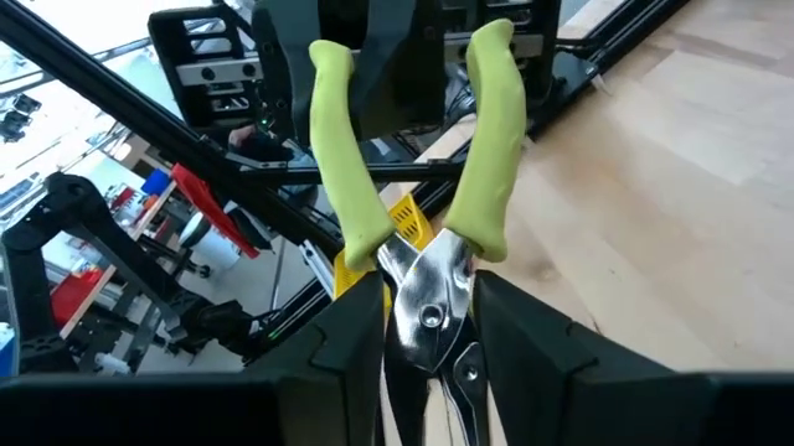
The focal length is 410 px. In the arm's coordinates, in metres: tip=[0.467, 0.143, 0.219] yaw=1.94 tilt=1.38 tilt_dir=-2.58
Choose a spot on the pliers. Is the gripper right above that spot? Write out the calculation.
Pliers: pixel (431, 348)
Where the gripper would land: (434, 288)
Gap right in the picture ≈ -0.004 m
Gap up in the picture ≈ -0.016 m
Picture right, in the arm's axes = (cos(yaw), sin(yaw)) = (cos(1.94), sin(1.94)) = (-0.361, 0.933)
Picture up, in the arm's axes = (-sin(yaw), cos(yaw)) = (-0.933, -0.361)
Move = gap right × picture right + gap up × picture up = -0.004 × (-0.361, 0.933) + (-0.016) × (-0.933, -0.361) = (0.016, 0.002) m
Goal = tip + move = (0.467, 0.143) + (0.016, 0.002) = (0.483, 0.145) m
Length of the move = √(0.016² + 0.002²) = 0.016 m
Lined up (within 0.02 m)? 0.016 < 0.02, so yes
